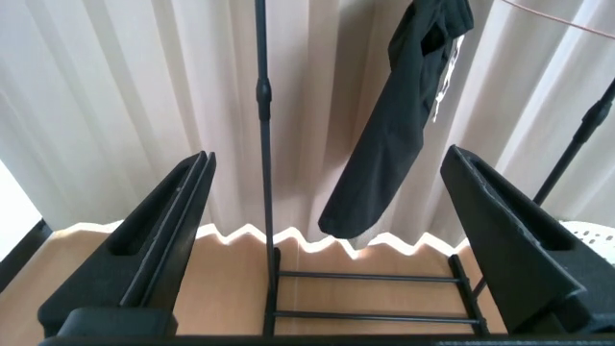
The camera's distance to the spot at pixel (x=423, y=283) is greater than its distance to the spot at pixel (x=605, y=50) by 55 centimeters.
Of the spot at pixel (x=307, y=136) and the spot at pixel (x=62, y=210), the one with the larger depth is the spot at pixel (x=62, y=210).
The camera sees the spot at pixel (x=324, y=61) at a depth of 95 centimeters.
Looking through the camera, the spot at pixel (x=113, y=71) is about 106 centimeters away.
